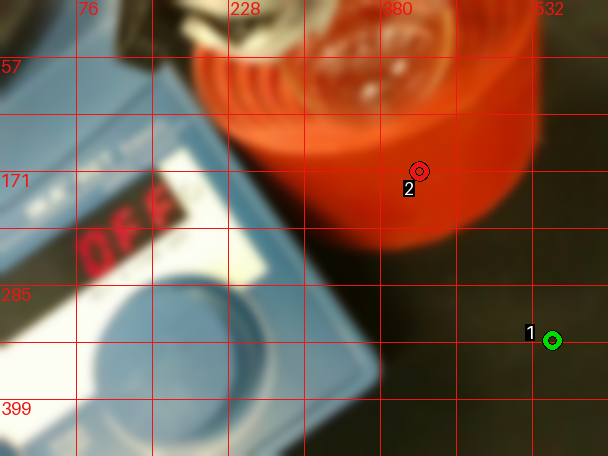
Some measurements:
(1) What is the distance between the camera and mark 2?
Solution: Approx. 14.2 cm
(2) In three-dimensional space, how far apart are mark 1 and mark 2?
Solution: Approx. 5.3 cm
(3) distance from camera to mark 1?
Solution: Approx. 14.4 cm
